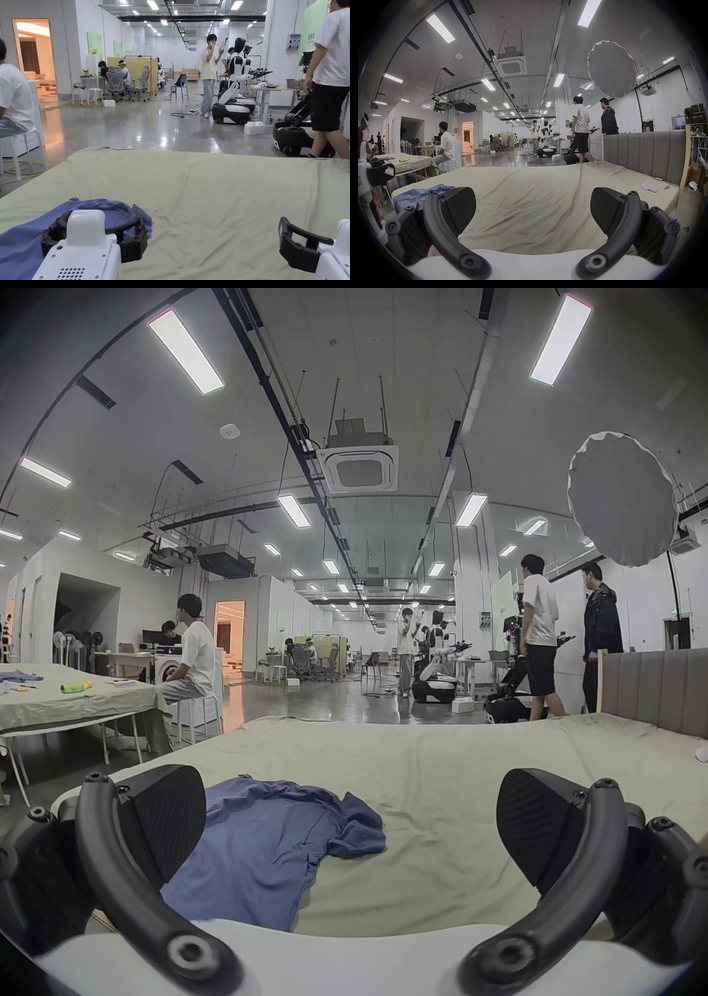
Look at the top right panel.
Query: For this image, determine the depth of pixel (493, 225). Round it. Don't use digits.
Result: thirty centimetres
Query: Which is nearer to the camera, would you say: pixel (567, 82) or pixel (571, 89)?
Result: pixel (567, 82)
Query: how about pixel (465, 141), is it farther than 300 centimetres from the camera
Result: yep
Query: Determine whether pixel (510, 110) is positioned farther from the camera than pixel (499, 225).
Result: yep
